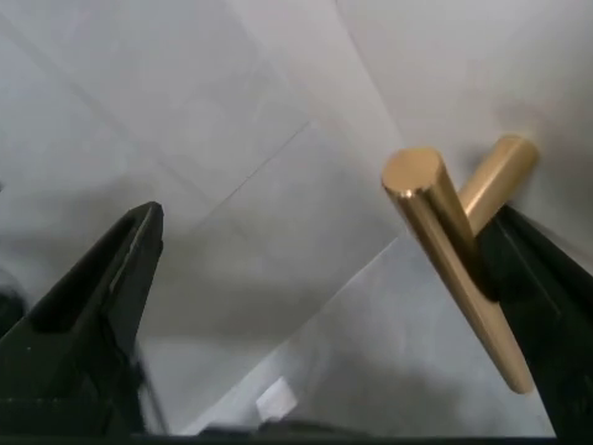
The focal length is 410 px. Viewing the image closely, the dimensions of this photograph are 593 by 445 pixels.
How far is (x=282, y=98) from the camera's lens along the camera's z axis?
586 mm

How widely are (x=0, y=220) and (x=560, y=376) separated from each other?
61.7 centimetres

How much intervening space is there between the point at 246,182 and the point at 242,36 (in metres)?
0.21

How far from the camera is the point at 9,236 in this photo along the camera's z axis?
1.741 ft

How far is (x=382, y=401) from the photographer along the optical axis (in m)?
0.73

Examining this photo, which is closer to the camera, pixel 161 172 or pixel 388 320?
pixel 161 172

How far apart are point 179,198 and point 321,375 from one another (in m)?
0.47

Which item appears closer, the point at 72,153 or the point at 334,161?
the point at 72,153

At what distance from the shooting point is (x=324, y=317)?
34.95 inches

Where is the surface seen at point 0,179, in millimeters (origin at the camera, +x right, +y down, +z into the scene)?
(-365, -53, 483)

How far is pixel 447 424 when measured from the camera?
0.65 m

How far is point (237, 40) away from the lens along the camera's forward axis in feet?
1.69

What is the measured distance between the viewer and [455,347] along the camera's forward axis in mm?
708

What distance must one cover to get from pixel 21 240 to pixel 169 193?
0.21 m

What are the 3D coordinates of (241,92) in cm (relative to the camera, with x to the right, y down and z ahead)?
(-7.6, -18.0, 55.5)

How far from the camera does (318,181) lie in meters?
0.70
